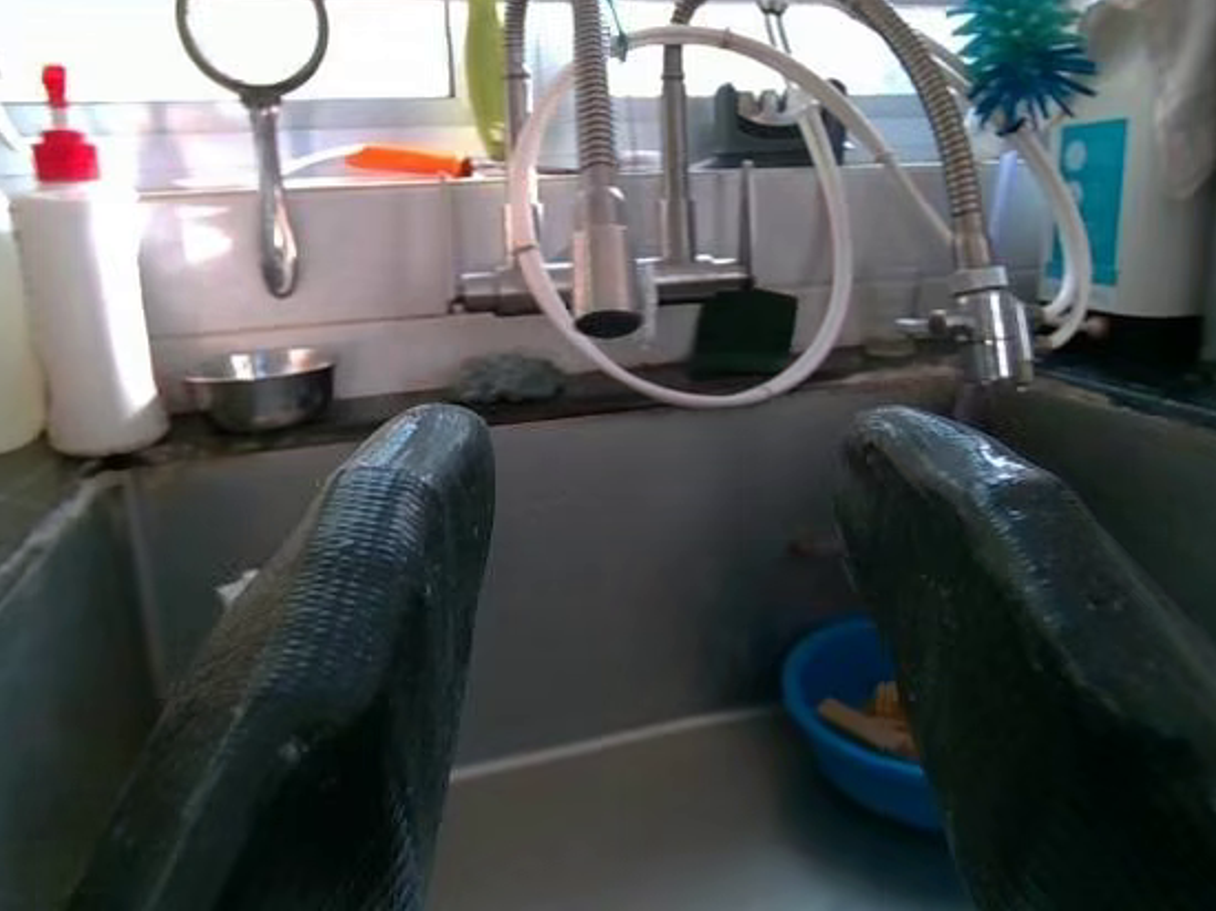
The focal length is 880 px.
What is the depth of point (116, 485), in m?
0.429
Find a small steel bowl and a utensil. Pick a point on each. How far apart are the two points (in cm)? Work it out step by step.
Small steel bowl: pixel (250, 390), depth ~ 45.6 cm
Utensil: pixel (250, 9), depth ~ 48.5 cm
Offset across the image ~ 21.0 cm
Depth offset = 48.5 - 45.6 = 2.9 cm
Distance = sqrt(offset across the image**2 + depth offset**2) = sqrt(21.0**2 + 2.9**2) = 21.2 cm
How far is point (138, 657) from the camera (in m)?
0.426
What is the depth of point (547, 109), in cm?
49.1
